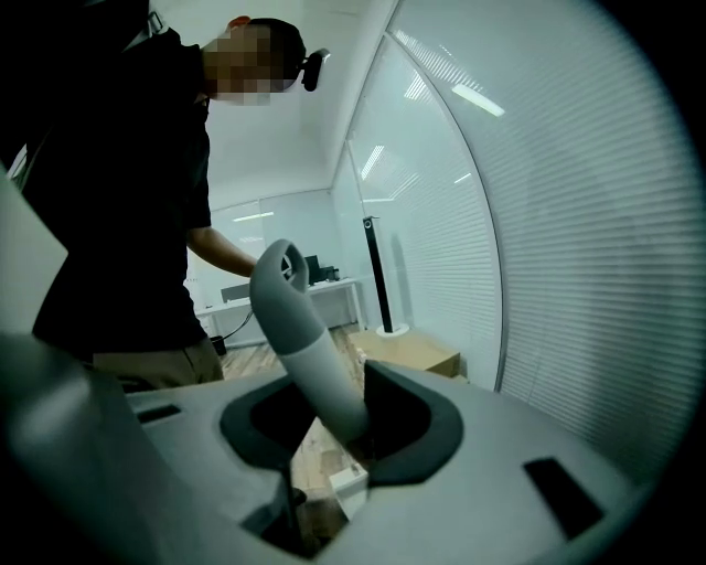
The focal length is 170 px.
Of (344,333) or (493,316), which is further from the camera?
(344,333)

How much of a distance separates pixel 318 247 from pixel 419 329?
6.698 ft

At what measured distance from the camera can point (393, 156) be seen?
0.917 m

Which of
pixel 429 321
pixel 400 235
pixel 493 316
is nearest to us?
pixel 493 316

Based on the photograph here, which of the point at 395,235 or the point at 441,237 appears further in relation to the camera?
the point at 395,235

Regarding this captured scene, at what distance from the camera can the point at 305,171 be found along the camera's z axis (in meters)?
2.535

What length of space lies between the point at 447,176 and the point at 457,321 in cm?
70.6

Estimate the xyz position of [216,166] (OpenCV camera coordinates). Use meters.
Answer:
(-2.311, -2.068, 2.163)

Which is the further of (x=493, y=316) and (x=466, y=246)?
(x=466, y=246)

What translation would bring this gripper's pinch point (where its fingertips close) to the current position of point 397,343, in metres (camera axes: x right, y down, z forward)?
(0.333, 0.341, 0.889)

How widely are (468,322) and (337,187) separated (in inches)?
92.96

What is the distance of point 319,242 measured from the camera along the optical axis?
2.657 meters

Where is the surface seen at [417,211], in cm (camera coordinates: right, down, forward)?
(41.0, -40.6, 87.5)

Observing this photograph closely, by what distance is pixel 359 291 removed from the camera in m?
2.270

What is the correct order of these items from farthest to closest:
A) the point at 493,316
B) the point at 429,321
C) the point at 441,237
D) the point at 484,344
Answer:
the point at 429,321 > the point at 441,237 > the point at 484,344 > the point at 493,316

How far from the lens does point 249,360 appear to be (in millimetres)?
2139

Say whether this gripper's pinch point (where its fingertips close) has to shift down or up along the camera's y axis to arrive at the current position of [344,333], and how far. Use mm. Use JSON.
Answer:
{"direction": "down", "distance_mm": 733}

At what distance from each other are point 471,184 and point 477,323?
59.6 cm

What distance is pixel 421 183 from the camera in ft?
2.531

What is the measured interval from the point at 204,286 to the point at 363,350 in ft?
9.678

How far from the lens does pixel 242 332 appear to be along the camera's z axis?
262.7cm

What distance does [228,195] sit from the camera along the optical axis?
2.283 metres

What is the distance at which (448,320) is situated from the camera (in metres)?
0.823

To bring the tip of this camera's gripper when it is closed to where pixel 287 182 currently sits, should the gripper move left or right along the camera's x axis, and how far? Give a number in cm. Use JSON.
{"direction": "left", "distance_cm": 98.6}

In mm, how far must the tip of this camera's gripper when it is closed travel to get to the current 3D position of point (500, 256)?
687

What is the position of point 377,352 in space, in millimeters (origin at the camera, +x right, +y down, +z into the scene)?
(188, 424, 942)

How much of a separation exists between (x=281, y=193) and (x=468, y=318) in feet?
9.628
